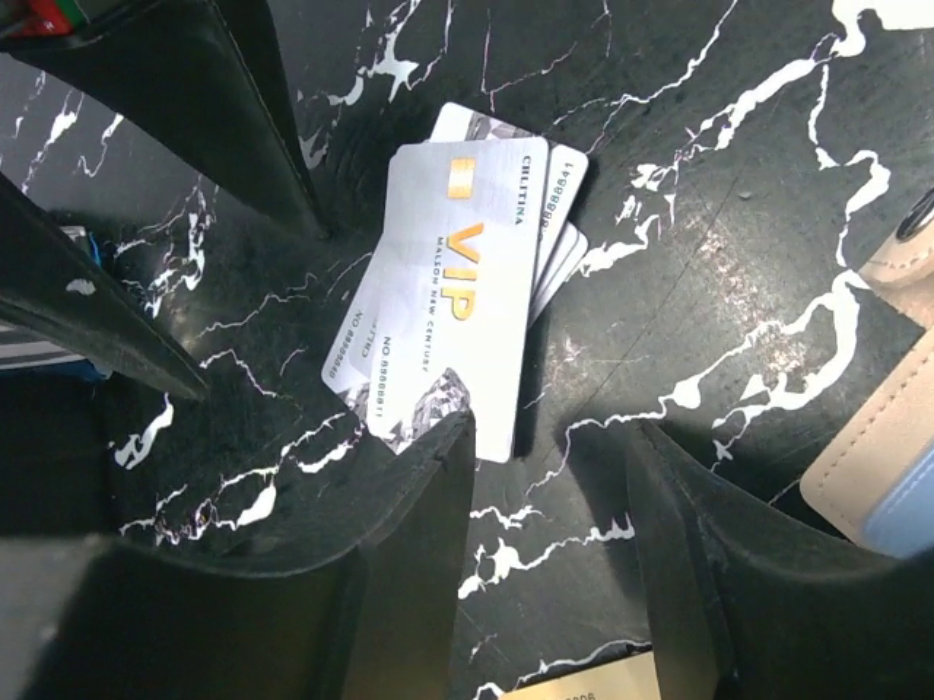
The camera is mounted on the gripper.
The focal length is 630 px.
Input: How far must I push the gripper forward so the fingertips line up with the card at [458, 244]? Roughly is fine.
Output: Approx. 6 centimeters
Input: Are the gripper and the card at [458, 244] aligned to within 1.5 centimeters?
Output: Nope
